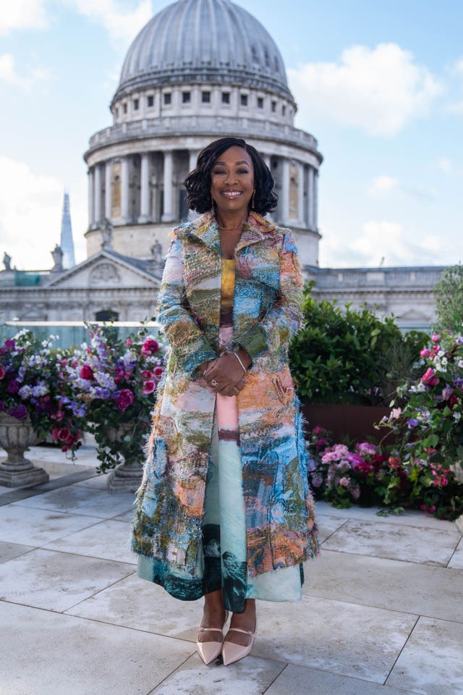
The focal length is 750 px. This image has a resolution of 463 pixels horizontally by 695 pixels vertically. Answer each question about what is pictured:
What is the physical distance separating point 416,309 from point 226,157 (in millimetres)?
46066

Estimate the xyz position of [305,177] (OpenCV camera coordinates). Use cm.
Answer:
(628, -1443, 6391)

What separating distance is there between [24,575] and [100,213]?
61920 millimetres

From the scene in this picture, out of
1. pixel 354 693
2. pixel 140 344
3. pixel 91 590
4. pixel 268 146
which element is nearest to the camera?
pixel 354 693

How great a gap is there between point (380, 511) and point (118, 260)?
43357 millimetres

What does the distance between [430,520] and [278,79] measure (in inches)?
2526

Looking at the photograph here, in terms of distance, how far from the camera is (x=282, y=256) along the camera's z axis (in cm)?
372

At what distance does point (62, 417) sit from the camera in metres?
7.38

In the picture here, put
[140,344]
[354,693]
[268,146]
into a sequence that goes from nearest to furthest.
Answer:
1. [354,693]
2. [140,344]
3. [268,146]

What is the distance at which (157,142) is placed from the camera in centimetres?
5962

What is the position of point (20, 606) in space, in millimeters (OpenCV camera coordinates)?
(-1181, 1448, 4227)

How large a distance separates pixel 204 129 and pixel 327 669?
58684 millimetres

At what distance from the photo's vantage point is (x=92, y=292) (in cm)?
4969

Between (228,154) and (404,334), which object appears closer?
(228,154)

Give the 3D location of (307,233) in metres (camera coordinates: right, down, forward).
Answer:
(6.33, -9.45, 62.62)

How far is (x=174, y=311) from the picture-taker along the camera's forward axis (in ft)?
11.8

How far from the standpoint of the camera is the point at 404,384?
6.54m

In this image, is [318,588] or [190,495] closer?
[190,495]

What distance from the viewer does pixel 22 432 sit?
24.6 feet

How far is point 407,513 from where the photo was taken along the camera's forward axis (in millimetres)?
6367

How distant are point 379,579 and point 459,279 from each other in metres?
22.8

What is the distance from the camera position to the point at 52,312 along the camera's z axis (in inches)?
2012

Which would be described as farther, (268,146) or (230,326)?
(268,146)
